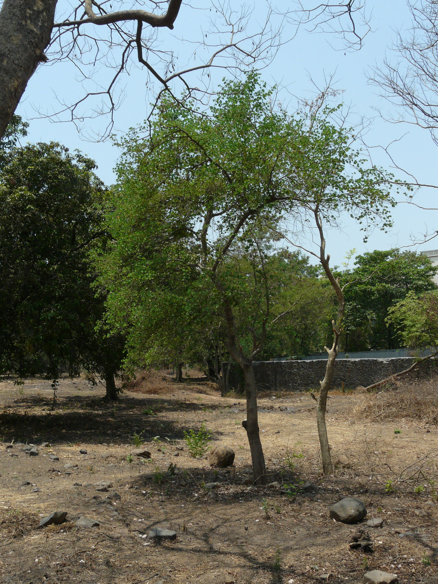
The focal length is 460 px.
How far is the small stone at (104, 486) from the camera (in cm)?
667.0
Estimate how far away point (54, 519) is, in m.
4.805
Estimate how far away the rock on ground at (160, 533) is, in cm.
458.6
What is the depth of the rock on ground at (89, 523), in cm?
482.0
